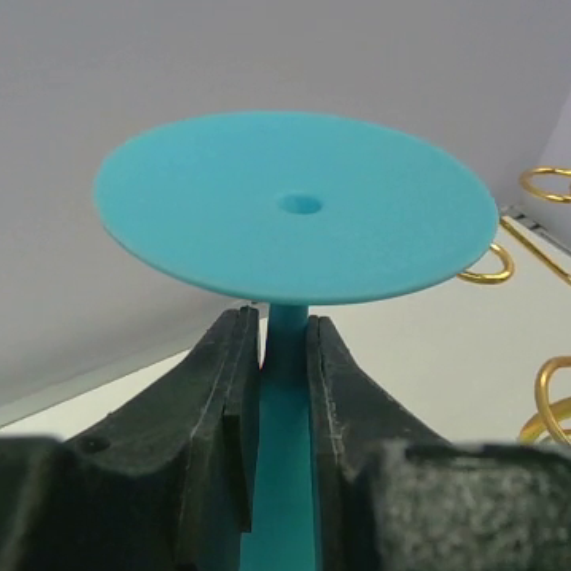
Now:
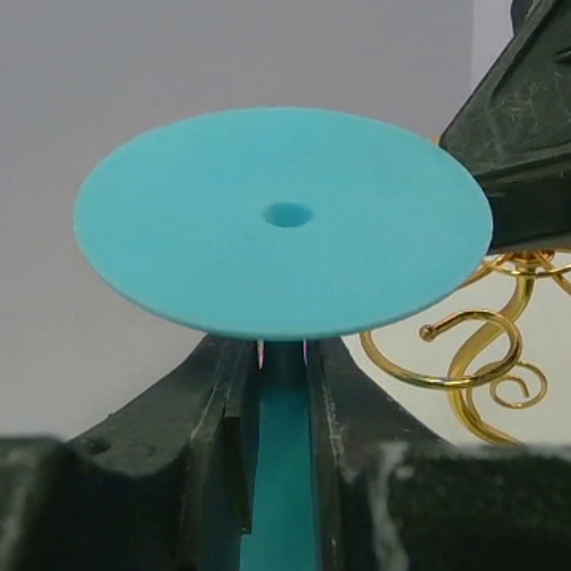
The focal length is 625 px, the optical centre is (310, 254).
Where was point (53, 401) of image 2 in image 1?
[74, 295]
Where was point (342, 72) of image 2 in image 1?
[457, 53]
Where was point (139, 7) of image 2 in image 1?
out of view
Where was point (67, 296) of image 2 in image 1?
hidden
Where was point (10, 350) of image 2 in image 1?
[51, 234]
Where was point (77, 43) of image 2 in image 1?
out of view
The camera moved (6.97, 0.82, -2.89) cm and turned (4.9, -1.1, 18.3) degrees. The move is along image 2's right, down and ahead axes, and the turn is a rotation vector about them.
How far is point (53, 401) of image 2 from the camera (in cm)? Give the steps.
In image 1: (74, 295)
Lens distortion: small
Corrected for the turn = (74, 295) rotated by (-4.9, 1.1, -18.3) degrees = (118, 419)
Parallax in x = 118 - 53 = 65 px
Pixels from centre = 118 - 310 = -192 px
Depth = (focal length · move right - pixels from centre · move ahead) / parallax = (625 · 6.97 - (-192) · (-2.89)) / 65 = (4356.25 - 554.88) / 65 = 3801.37 / 65 = 58.5 cm
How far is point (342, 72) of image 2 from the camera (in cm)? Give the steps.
In image 1: (457, 53)
Lens distortion: small
Corrected for the turn = (457, 53) rotated by (-4.9, 1.1, -18.3) degrees = (405, 72)
Parallax in x = 405 - 342 = 63 px
Pixels from centre = 405 - 310 = 95 px
Depth = (focal length · move right - pixels from centre · move ahead) / parallax = (625 · 6.97 - 95 · (-2.89)) / 63 = (4356.25 - (-274.55)) / 63 = 4630.8 / 63 = 73.5 cm
